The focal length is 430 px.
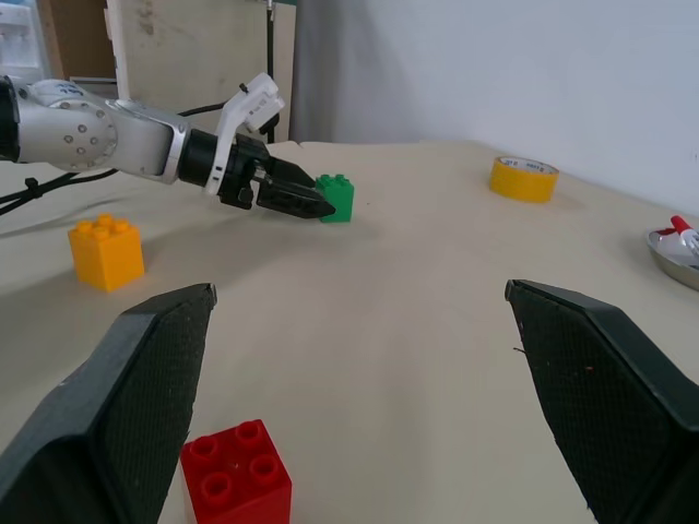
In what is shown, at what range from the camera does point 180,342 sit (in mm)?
82

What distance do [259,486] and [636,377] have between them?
11.6cm

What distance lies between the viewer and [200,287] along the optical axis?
9.5 centimetres

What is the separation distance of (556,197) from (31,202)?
0.63 metres

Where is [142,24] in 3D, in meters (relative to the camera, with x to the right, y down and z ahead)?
(-0.375, -0.442, 0.799)

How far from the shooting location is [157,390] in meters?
0.07

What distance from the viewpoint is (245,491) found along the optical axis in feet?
0.44

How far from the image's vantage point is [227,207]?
0.44 meters

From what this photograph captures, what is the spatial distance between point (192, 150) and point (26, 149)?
110mm

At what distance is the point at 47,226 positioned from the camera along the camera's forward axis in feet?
1.20

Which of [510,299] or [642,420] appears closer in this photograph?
[642,420]

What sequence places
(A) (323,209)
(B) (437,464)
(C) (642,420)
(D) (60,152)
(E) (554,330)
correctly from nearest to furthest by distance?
(C) (642,420) → (E) (554,330) → (B) (437,464) → (D) (60,152) → (A) (323,209)

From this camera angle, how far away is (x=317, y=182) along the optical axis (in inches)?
16.52

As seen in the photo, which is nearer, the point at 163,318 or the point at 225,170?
the point at 163,318

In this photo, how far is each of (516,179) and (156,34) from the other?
2.344ft

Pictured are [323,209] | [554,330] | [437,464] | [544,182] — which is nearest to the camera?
[554,330]

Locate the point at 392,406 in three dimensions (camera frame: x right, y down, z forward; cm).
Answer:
(2.6, 7.7, 22.8)

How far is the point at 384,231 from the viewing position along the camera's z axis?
0.44 m

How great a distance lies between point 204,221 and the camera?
0.41 meters

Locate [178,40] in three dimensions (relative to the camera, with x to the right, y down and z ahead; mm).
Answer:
(-324, -433, 844)

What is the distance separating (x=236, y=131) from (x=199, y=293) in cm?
30.4

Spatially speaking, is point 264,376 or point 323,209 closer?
point 264,376

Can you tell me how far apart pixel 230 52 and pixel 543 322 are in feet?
3.21
